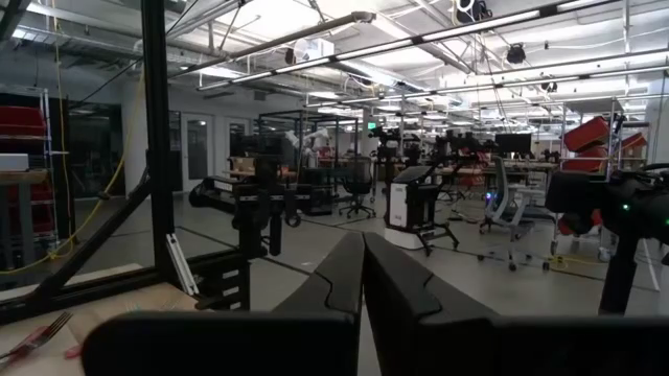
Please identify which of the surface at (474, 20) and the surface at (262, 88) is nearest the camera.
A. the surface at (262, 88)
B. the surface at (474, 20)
B
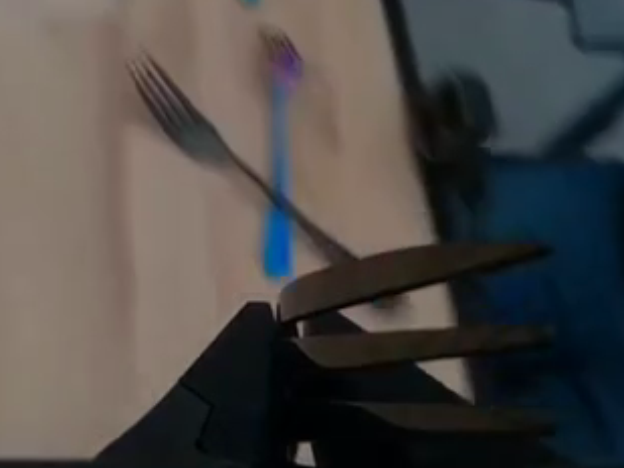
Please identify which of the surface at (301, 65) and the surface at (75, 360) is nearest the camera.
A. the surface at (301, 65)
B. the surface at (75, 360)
B
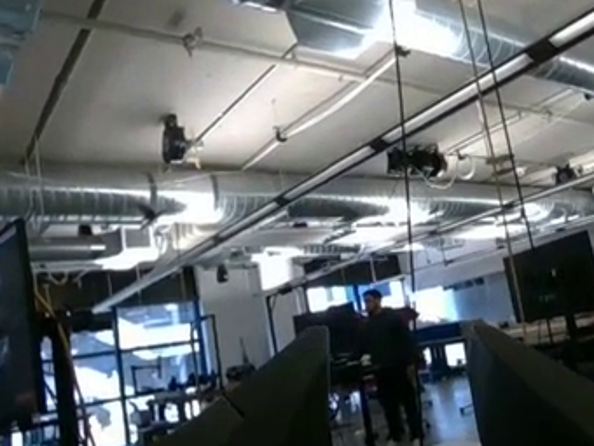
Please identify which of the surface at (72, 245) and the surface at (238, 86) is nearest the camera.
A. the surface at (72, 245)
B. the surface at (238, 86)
B
